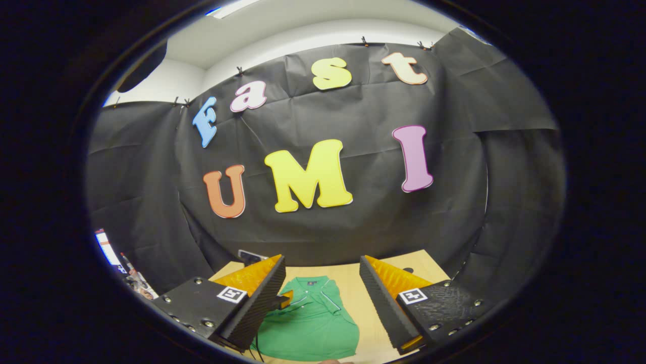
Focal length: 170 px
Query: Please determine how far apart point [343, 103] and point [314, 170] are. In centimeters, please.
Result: 38.9 centimeters
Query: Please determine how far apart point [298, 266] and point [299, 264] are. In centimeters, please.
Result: 2.1 centimeters
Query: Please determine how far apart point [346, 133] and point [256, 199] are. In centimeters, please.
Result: 54.5 centimeters
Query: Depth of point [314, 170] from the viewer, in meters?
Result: 0.678 meters
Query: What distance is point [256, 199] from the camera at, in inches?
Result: 29.0 inches
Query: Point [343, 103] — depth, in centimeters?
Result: 67.2 centimeters
